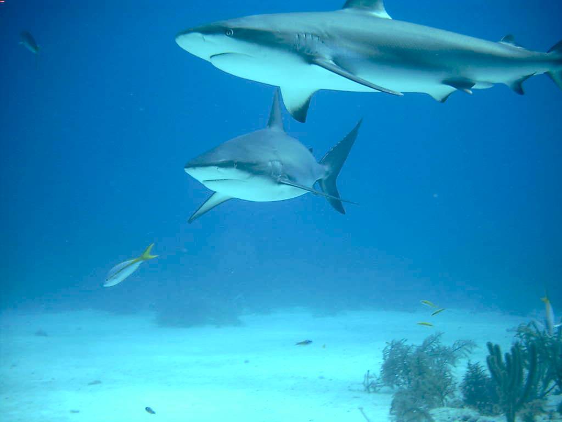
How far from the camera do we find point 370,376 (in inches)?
294

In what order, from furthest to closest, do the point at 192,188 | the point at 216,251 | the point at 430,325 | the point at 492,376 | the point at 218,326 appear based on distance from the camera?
the point at 192,188 > the point at 216,251 > the point at 218,326 > the point at 430,325 > the point at 492,376

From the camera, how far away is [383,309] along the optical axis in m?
24.0

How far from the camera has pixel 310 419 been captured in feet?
17.2

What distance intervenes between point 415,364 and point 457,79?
17.2 ft

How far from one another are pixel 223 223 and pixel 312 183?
47.9 meters

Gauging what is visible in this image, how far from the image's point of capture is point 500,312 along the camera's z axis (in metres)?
22.7

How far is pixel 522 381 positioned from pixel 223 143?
5468 millimetres

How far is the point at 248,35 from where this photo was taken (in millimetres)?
2834

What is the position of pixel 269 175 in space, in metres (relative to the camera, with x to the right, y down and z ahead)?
(-0.13, -0.41, 3.81)

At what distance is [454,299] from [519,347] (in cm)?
2631

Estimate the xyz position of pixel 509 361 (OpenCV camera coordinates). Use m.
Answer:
(3.47, 2.29, 5.09)

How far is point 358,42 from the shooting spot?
311 centimetres

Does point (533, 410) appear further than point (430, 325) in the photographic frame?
No

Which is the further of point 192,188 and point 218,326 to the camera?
point 192,188

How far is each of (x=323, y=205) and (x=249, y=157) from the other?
49354 mm

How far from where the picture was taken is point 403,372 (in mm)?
6758

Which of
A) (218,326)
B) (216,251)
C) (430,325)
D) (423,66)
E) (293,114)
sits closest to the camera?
(423,66)

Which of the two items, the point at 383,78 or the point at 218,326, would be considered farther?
the point at 218,326

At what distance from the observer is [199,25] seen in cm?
282

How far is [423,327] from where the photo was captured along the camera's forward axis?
14.8 meters

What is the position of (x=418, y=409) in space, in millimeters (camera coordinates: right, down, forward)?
(2091, 3018, 5105)

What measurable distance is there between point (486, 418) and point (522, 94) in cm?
431
